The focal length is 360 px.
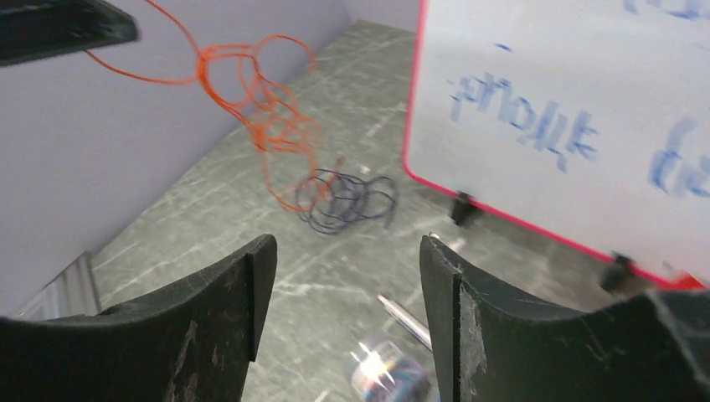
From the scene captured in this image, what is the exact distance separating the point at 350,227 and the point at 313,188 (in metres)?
0.100

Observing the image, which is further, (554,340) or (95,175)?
(95,175)

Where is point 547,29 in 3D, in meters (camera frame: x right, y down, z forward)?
(0.155, -0.141, 0.300)

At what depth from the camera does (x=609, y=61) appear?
274mm

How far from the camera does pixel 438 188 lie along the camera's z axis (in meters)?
0.422

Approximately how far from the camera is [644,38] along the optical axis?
256 millimetres

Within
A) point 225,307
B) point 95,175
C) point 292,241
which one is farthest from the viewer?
point 95,175

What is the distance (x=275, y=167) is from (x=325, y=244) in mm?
192

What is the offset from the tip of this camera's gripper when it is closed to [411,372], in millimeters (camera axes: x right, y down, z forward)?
(49, 129, 161)

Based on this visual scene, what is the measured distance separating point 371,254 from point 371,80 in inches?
13.02

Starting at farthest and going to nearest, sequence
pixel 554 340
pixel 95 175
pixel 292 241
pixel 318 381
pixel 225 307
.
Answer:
pixel 95 175
pixel 292 241
pixel 318 381
pixel 225 307
pixel 554 340

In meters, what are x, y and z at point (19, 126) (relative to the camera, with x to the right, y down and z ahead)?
(-0.500, -0.107, 0.526)

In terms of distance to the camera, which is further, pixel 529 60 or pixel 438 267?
pixel 529 60

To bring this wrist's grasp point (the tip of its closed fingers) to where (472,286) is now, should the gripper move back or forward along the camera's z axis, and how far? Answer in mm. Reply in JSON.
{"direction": "back", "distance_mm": 62}

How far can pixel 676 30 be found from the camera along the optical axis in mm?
244

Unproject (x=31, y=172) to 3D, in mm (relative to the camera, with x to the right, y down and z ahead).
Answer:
(-514, -41, 559)

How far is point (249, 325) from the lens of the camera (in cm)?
11.2

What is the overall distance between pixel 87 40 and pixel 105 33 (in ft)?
0.035

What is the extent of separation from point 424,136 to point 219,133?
0.465 meters

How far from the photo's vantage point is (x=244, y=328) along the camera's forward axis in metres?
0.108

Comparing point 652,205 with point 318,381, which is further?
point 318,381

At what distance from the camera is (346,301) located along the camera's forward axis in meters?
0.417

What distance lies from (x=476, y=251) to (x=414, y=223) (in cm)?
8.3

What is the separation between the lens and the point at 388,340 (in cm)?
33.0

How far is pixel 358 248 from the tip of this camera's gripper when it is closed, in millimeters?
305

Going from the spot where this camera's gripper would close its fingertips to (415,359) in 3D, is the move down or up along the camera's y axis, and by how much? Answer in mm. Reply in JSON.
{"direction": "down", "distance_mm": 139}

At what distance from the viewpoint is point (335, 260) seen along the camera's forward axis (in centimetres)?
45.5
